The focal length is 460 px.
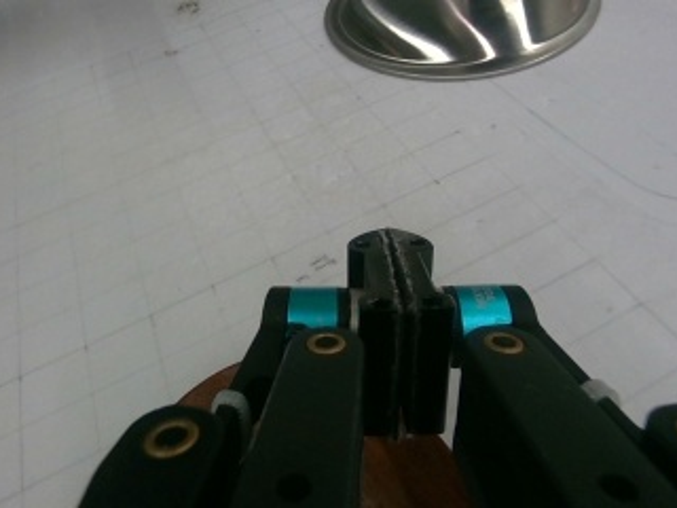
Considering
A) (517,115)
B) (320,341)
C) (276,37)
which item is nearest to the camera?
(320,341)

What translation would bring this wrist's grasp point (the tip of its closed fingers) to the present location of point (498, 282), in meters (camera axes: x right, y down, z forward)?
(0.043, 0.003, 0.038)

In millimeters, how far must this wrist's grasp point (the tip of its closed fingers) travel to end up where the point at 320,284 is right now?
50

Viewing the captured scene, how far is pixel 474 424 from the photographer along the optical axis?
0.214ft

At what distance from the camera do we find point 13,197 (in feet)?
0.710

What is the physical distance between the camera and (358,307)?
7.6 cm

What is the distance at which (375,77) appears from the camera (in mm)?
228

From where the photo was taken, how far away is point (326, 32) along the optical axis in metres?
0.260

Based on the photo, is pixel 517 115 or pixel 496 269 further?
pixel 517 115

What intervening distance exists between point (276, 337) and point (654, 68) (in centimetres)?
21.7

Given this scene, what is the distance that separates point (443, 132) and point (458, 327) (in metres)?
0.140

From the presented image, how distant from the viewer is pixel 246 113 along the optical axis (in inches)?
8.92

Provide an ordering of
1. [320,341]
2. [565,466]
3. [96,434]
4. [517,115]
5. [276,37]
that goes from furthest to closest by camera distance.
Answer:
1. [276,37]
2. [517,115]
3. [96,434]
4. [320,341]
5. [565,466]

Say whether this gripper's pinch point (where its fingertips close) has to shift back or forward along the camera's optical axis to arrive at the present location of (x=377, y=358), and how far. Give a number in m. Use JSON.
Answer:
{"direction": "back", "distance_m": 0.038}

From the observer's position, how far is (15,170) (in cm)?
22.9

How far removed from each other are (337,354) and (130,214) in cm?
16.2

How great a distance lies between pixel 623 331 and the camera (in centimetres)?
13.5

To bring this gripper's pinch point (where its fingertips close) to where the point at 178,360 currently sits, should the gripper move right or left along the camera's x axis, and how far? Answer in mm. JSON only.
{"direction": "left", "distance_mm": 62}

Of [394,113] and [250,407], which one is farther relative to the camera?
[394,113]

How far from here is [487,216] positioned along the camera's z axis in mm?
167

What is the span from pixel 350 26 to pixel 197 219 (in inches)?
5.71

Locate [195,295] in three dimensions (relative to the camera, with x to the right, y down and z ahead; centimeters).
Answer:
(-5.2, 1.5, 16.6)

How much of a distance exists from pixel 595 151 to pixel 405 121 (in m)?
0.078

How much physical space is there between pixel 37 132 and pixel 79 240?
96 mm

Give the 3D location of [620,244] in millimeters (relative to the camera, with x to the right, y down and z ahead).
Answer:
(94, -3, 152)

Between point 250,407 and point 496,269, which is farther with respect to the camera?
point 496,269

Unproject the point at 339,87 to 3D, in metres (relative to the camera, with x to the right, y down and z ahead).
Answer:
(0.001, -0.082, 0.227)
